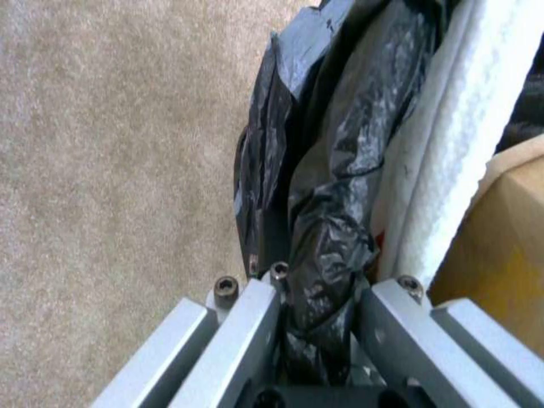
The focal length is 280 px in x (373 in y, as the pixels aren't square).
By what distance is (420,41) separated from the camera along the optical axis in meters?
0.078

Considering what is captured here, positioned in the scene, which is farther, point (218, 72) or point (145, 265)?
point (218, 72)

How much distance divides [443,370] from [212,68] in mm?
413

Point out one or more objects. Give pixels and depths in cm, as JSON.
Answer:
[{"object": "crinkly black bag", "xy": [331, 169], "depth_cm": 7.7}]

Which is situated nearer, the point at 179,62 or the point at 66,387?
the point at 66,387

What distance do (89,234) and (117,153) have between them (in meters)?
0.079

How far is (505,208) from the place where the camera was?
0.353 feet

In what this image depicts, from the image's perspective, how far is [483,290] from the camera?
0.394 ft

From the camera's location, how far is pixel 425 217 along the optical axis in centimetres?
9.4

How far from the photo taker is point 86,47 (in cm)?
32.8

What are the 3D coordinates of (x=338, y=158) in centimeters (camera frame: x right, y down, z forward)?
(1.9, -0.9, 7.6)

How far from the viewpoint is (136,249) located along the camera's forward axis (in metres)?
0.347

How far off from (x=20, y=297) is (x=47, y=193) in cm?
8.5

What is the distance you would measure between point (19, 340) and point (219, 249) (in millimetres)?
229

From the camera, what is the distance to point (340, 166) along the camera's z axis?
7.6 cm

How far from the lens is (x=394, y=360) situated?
0.252ft

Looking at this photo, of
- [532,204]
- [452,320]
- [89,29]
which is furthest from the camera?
[89,29]

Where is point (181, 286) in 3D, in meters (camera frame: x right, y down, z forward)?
(-0.120, 0.084, 0.375)
